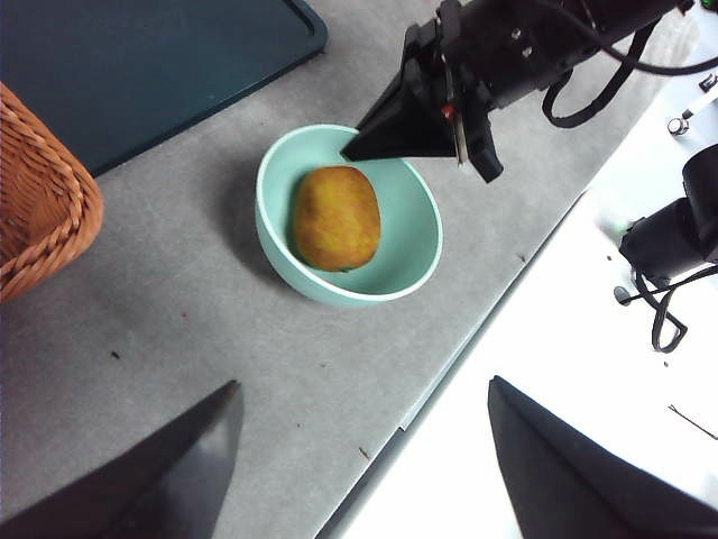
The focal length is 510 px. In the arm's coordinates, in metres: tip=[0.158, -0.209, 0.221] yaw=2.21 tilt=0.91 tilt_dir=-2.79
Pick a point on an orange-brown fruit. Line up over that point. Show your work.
Orange-brown fruit: at (336, 216)
Spot straight below the gripper: (249, 484)
Offset right in the image ≈ 0.029 m
Offset up in the image ≈ 0.151 m
Image right, in the arm's axes = (cos(yaw), sin(yaw)) = (cos(2.21), sin(2.21)) = (-0.597, 0.803)
Image up, in the arm's axes = (-sin(yaw), cos(yaw)) = (-0.803, -0.597)
Move = offset right × image right + offset up × image up = 0.029 × (-0.597, 0.803) + 0.151 × (-0.803, -0.597) = (-0.139, -0.067) m
Target = tip + move = (0.158, -0.209) + (-0.139, -0.067) = (0.019, -0.276) m
Distance to move = √((-0.139)² + (-0.067)²) = 0.154 m
Lined up already (within 0.02 m)? 0.154 ≥ 0.02, so no
